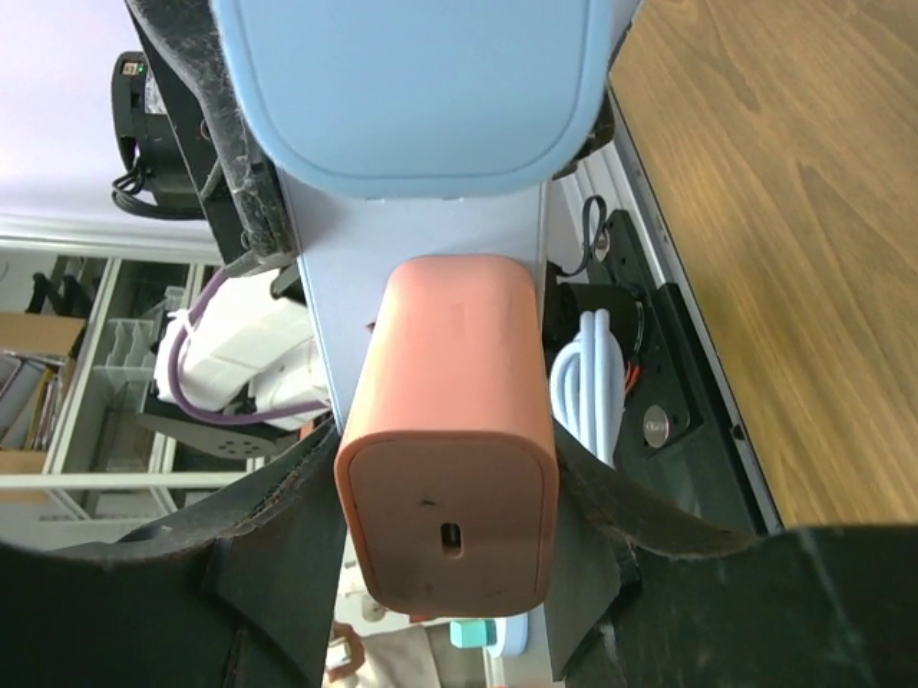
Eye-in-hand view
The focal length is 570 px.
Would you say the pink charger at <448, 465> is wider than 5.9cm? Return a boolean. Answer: false
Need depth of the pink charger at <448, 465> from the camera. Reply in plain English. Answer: Measured from the camera, the pink charger at <448, 465> is 0.089m away.
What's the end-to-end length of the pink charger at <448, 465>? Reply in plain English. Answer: The length of the pink charger at <448, 465> is about 0.073m.
